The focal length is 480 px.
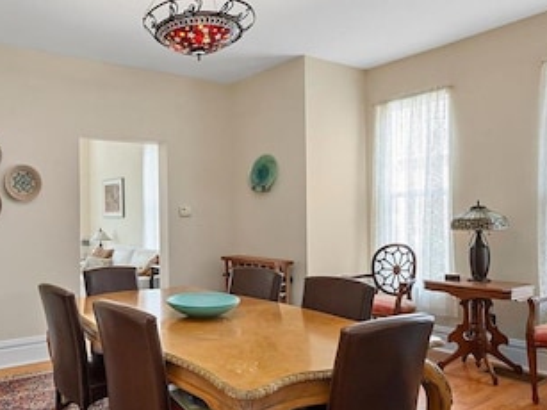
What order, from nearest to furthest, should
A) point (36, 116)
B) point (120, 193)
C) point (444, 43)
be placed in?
point (36, 116)
point (444, 43)
point (120, 193)

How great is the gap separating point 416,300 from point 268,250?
1.42 metres

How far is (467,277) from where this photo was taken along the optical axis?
451 cm

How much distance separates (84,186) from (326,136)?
522cm

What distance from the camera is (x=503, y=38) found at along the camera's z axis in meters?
4.42

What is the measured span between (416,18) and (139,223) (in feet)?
15.2

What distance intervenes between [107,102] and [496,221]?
3410 mm

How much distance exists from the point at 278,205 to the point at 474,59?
80.1 inches

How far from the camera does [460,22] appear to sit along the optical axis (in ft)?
13.9

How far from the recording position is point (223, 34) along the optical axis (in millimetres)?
2184

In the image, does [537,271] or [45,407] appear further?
[537,271]

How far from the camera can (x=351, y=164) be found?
202 inches

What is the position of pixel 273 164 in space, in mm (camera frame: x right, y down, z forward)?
(-47, -398, 4971)

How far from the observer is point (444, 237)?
4679 mm

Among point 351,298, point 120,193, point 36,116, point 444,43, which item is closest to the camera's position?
point 351,298

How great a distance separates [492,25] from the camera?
438 cm

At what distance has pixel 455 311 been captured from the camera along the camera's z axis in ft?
15.3

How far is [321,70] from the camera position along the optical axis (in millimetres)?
4878

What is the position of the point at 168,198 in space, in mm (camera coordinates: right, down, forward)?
(-1122, -65, 4915)

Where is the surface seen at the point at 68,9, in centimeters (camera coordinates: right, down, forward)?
(-147, -140, 323)

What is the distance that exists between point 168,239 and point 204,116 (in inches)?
56.0

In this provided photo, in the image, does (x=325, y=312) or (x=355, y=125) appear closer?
(x=325, y=312)
